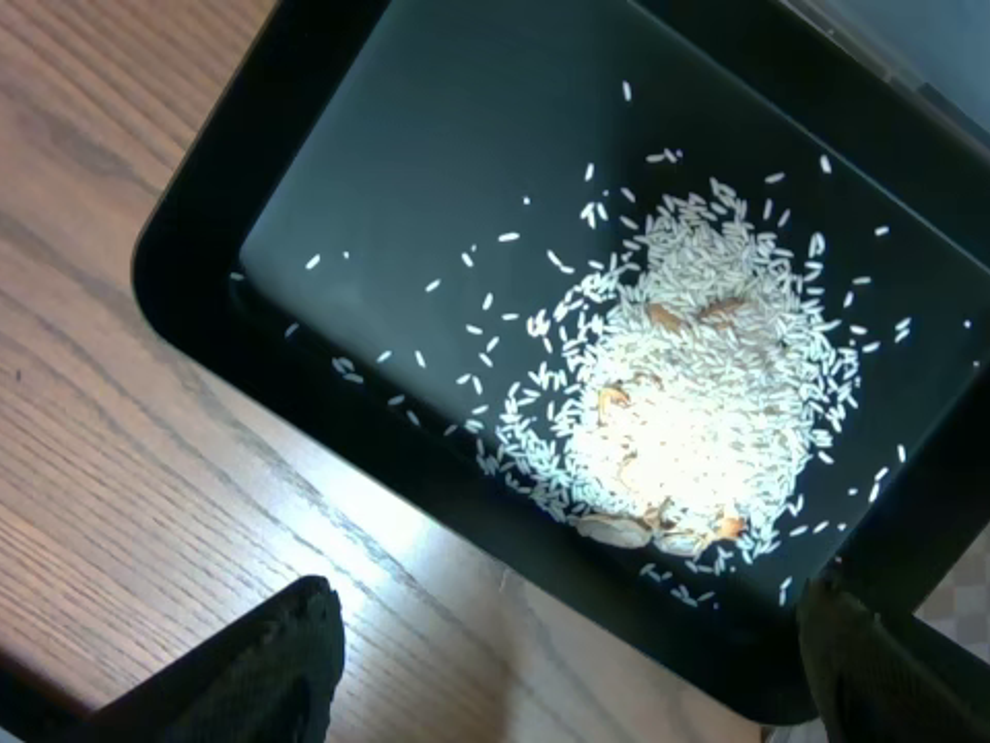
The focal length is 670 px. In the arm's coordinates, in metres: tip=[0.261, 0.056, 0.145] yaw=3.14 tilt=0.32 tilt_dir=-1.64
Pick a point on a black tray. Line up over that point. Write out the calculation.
Black tray: at (471, 114)
Spot straight below the gripper: (554, 408)
Gap right in the image ~ -0.029 m
Gap up in the image ~ 0.104 m
Image right, in the arm's axes = (cos(yaw), sin(yaw)) = (cos(3.14), sin(3.14)) = (-1.000, 0.002)
Image up, in the arm's axes = (-sin(yaw), cos(yaw)) = (-0.002, -1.000)
Move = gap right * image right + gap up * image up = -0.029 * (-1.000, 0.002) + 0.104 * (-0.002, -1.000) = (0.029, -0.104) m
Goal = tip + move = (0.261, 0.056) + (0.029, -0.104) = (0.290, -0.048) m
Distance to move = sqrt(0.029**2 + (-0.104)**2) = 0.108 m
Lined up before the move (within 0.02 m)? 0.108 >= 0.02, so no
